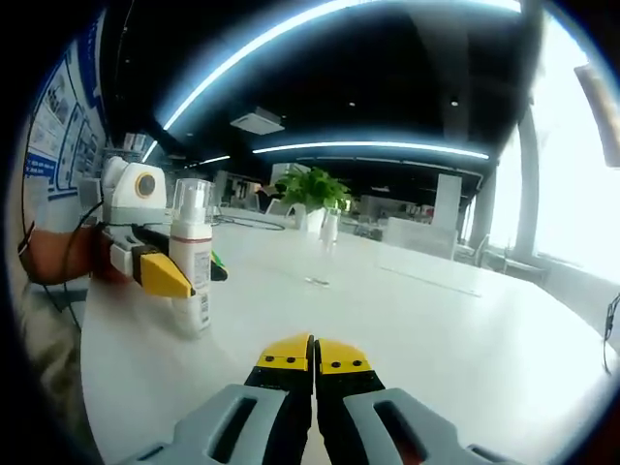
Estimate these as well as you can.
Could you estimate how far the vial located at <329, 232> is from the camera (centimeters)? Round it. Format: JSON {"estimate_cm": 32}
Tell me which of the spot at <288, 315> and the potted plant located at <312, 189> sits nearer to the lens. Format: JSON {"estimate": "spot at <288, 315>"}
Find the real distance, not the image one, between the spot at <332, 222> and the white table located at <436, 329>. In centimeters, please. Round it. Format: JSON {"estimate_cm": 22}
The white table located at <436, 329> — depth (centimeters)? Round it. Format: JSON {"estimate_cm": 21}
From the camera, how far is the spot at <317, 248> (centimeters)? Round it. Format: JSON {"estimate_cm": 62}
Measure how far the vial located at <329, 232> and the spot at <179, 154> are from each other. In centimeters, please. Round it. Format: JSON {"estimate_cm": 618}
